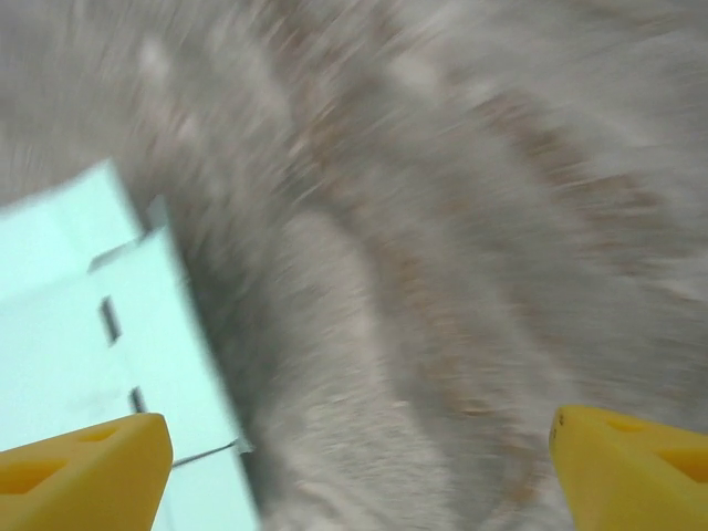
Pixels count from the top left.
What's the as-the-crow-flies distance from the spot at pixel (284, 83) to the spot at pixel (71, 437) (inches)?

~8.3 in

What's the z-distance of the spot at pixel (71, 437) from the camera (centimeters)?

7.9 cm.

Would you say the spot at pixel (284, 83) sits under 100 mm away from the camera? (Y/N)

N.

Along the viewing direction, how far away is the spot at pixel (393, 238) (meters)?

It's about 0.213 m away.

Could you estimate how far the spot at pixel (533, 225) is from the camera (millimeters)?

It's 206 mm away.

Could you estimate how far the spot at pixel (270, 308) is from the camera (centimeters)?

It's 21.2 cm away.

